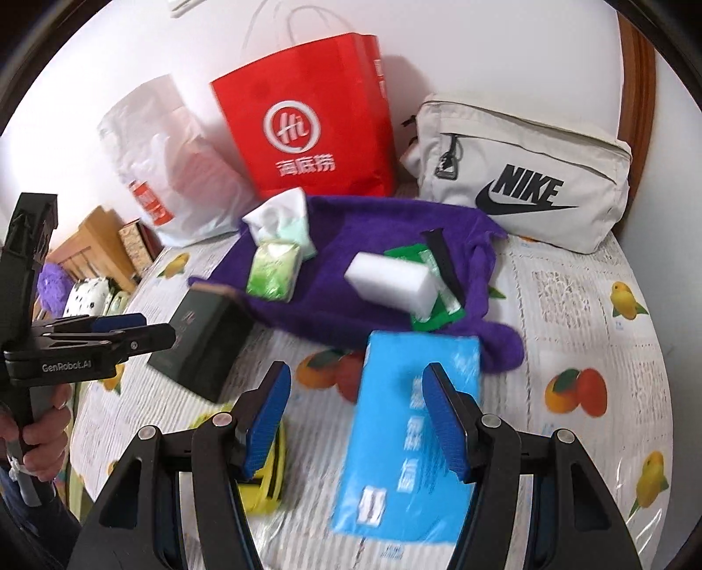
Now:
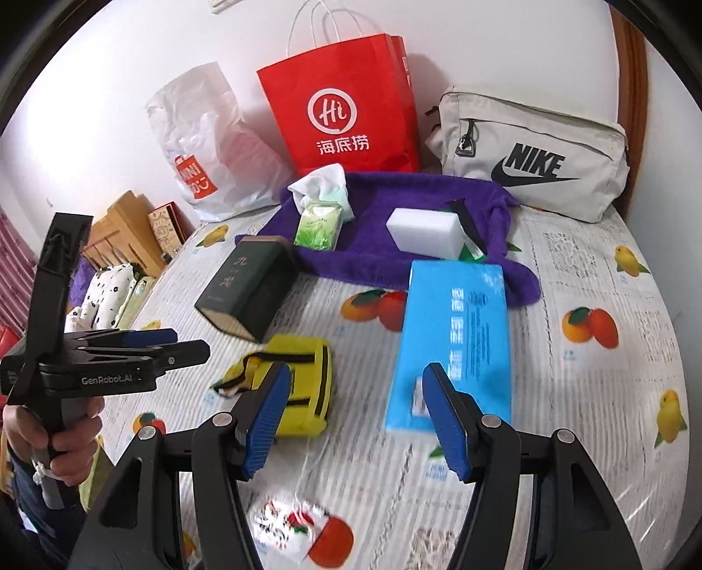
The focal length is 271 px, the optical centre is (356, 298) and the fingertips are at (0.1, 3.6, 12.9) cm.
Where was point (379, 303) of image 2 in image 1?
[337, 367]
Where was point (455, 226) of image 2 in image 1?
[426, 280]
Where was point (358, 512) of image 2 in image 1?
out of view
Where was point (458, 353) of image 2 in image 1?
[413, 461]
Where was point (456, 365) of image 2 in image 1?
[409, 475]
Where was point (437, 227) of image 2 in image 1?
[404, 282]
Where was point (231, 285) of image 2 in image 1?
[178, 347]
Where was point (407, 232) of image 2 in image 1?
[370, 284]
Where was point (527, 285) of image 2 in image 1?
[508, 350]
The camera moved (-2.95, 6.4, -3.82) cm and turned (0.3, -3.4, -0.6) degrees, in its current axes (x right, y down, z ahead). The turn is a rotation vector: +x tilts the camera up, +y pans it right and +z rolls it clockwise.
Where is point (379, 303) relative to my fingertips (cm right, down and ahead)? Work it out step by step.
Same point in image 1: (337, 367)
Lens distortion: small
With the camera's turn undone = (337, 367) rotated by (-0.3, 3.4, 0.6) degrees = (352, 368)
Disparity in y = 368 − 303 = 65 px
Pixels from centre = 368 − 298 = 70 px
Depth = (focal length × move down − pixels from centre × move ahead) ÷ disparity = (271 × 6.4 − 70 × (-3.82)) ÷ 65 = (1734.4 − (-267.4)) ÷ 65 = 2001.8 ÷ 65 = 30.8 cm
Right of the camera = (x − centre x) × depth ÷ focal length = (379 − 356) × 30.8 ÷ 271 = 2.6 cm
Down from the camera = (y − centre y) × depth ÷ focal length = (303 − 298) × 30.8 ÷ 271 = 0.6 cm
From the fingertips = (right, down, depth) − fingertips = (2.6, 0.6, 30.8) − (0.1, 3.6, 12.9) = (2.5, -3.0, 17.9) cm
If I closed now, would that point be between the fingertips? no
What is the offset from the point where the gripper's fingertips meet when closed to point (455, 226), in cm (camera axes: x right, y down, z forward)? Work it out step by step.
Same point in image 1: (426, 280)
Lens distortion: too large to triangulate
Depth by eye ≈ 26.7 cm
Right of the camera ≈ 10.5 cm
Down from the camera ≈ -7.6 cm
From the fingertips = (right, down, depth) − fingertips = (10.5, -7.6, 26.7) − (0.1, 3.6, 12.9) = (10.4, -11.2, 13.8) cm
If I closed now, would that point be between the fingertips? no
